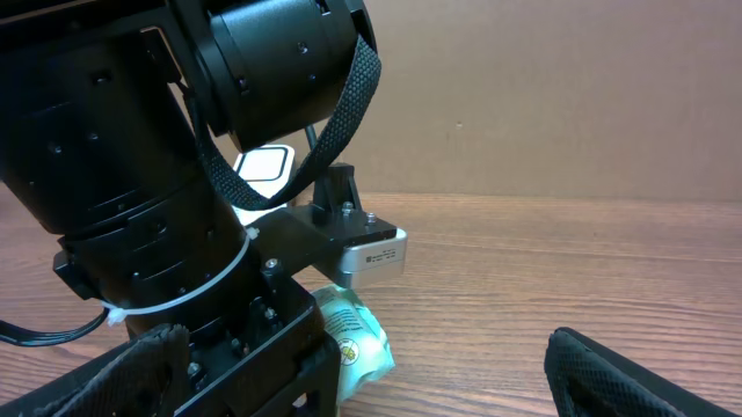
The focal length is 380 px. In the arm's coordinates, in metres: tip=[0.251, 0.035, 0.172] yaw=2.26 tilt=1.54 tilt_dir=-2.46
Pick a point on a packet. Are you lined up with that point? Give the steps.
Packet: at (351, 323)
Where the gripper would land if it went straight down: below the image
Error right in the image ≈ -0.011 m
Error up in the image ≈ 0.084 m
Image right, in the arm's axes = (cos(yaw), sin(yaw)) = (cos(2.26), sin(2.26)) = (-0.636, 0.772)
Image up, in the arm's axes = (-sin(yaw), cos(yaw)) = (-0.772, -0.636)
Move = error right * image right + error up * image up = -0.011 * (-0.636, 0.772) + 0.084 * (-0.772, -0.636) = (-0.058, -0.062) m
Goal = tip + move = (0.251, 0.035) + (-0.058, -0.062) = (0.193, -0.027) m
Length of the move = sqrt((-0.058)^2 + (-0.062)^2) = 0.085 m
Lined up (within 0.02 m)? 0.085 >= 0.02, so no
